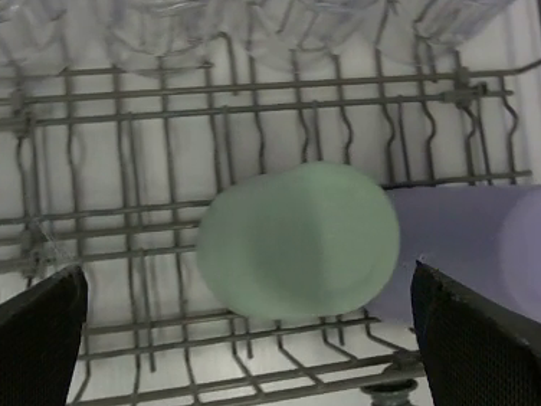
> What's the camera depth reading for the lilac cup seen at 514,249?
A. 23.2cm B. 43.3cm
A.
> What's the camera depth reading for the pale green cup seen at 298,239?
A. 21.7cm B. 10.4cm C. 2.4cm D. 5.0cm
A.
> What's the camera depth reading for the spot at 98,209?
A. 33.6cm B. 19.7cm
A.
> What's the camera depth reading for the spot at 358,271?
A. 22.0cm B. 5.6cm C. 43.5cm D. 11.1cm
A.
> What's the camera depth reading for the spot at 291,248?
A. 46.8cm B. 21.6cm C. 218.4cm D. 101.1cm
B.
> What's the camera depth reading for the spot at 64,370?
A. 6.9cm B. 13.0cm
B.
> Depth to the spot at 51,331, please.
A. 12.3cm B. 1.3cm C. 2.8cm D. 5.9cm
A.
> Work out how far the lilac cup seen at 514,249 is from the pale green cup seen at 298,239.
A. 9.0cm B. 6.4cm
A.
